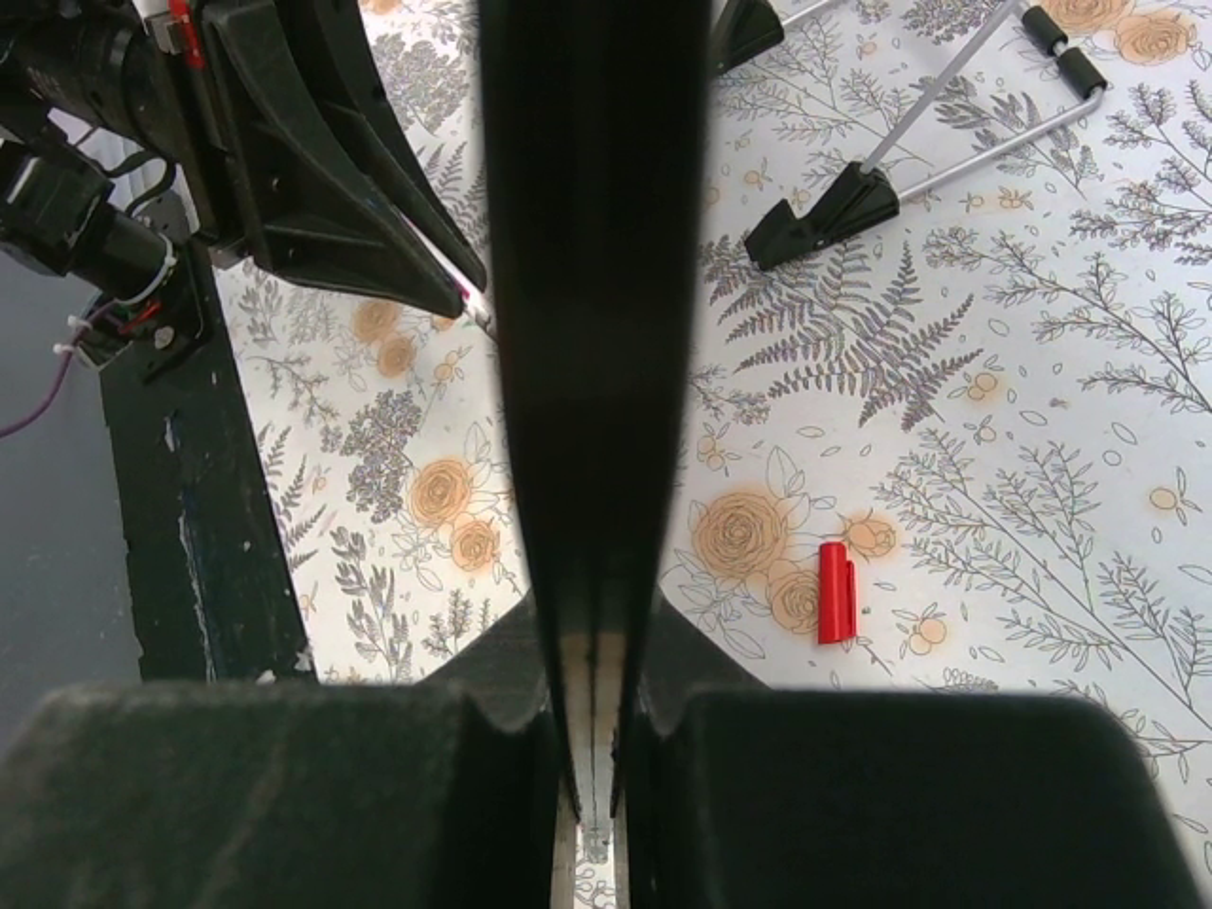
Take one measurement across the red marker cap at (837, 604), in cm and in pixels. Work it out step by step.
Real size: about 4.1 cm
Edge pixels: (837, 542), (837, 641)
Size in the image = 641 - 542 = 99 px
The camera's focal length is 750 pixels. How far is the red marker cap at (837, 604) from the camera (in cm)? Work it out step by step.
Distance = focal length * real size / size in the image = 750 * 4.1 / 99 = 31.1 cm
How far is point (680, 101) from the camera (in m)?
0.039
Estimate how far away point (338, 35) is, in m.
0.265
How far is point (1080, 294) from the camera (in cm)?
31.3
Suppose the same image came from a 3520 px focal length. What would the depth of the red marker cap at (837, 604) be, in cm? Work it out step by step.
Distance = focal length * real size / size in the image = 3520 * 4.1 / 99 = 145.8 cm
